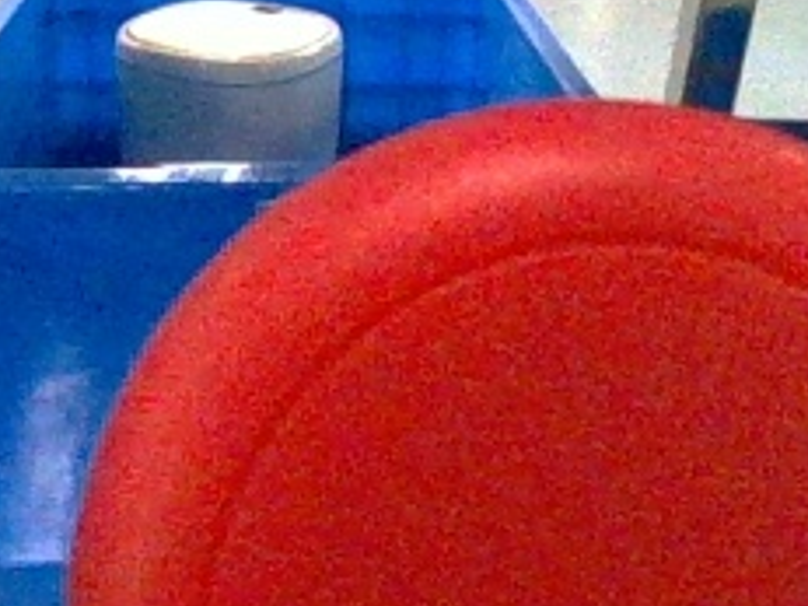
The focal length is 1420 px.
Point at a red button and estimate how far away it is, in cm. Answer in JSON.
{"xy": [610, 555], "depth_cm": 6.1}
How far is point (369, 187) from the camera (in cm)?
6.3
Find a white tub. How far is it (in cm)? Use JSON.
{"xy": [229, 78], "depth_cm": 83.4}
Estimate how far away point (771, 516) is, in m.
0.062
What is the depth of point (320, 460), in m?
0.061
